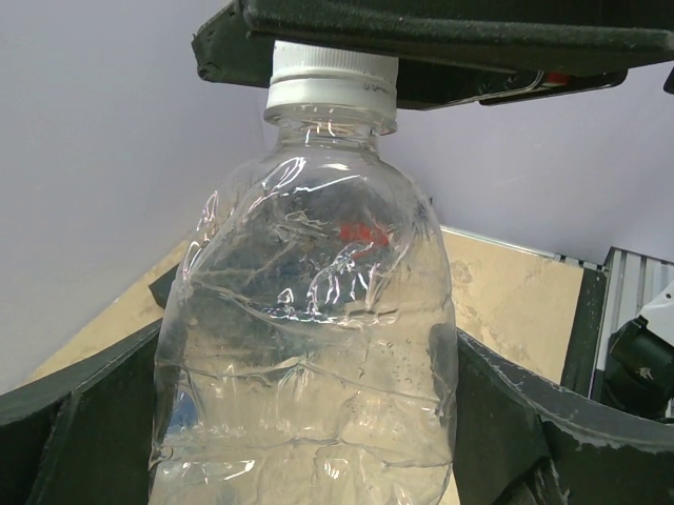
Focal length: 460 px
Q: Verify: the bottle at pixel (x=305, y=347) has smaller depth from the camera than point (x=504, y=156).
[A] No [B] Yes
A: B
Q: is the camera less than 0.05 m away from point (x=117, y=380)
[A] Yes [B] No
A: B
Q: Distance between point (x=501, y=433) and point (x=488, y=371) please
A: 1.4 cm
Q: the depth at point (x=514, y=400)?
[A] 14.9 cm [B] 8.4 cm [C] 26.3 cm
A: B
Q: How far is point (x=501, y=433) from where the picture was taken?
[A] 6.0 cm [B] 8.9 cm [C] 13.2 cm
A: B
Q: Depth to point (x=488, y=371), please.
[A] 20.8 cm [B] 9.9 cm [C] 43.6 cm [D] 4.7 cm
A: B
